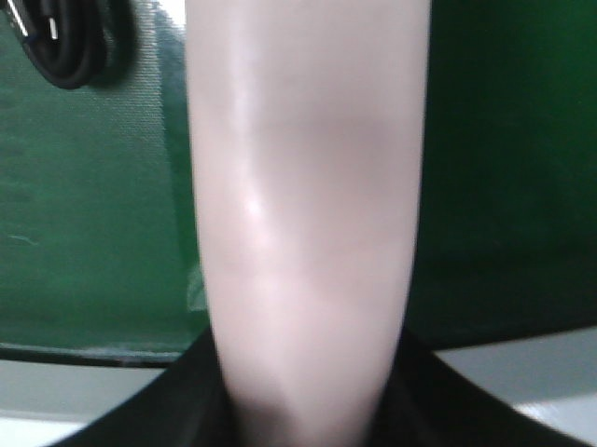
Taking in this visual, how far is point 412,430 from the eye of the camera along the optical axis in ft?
0.247

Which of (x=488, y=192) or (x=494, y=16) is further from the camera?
(x=488, y=192)

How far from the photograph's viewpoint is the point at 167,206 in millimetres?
192

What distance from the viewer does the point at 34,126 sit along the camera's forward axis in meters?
0.190

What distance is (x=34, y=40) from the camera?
0.155m

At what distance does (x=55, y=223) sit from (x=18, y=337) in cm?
6.6

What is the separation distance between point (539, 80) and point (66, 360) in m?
0.225

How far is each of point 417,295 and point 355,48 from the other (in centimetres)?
14.0

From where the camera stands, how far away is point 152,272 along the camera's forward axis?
0.202 m

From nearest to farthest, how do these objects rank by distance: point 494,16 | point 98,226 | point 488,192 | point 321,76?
point 321,76
point 494,16
point 488,192
point 98,226

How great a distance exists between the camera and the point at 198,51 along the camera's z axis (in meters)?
0.074

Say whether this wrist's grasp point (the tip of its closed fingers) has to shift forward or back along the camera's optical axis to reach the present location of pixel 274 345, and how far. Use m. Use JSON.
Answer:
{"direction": "back", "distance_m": 0.043}

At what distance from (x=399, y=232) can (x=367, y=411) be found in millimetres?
40

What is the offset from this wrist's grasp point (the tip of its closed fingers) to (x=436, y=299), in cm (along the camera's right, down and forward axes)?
(5.6, 0.8, 7.2)

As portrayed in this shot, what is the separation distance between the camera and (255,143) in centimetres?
7.2

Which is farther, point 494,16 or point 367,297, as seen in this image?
point 494,16

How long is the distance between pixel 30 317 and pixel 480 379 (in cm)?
20.0

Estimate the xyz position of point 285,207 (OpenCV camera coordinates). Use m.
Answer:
(-0.002, 0.000, 0.072)

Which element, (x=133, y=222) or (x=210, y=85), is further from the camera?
(x=133, y=222)

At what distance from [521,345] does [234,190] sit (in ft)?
0.514

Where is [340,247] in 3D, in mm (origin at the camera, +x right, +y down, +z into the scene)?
(7, 6, 74)

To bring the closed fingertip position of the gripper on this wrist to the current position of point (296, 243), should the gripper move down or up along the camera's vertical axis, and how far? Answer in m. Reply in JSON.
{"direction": "up", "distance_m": 0.024}

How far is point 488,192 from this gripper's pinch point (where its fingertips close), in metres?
0.097

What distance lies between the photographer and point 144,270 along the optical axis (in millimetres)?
202

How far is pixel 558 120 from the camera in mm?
164

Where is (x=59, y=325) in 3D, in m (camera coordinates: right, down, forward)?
(-0.113, 0.056, 0.219)

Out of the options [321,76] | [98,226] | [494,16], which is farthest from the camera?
[98,226]
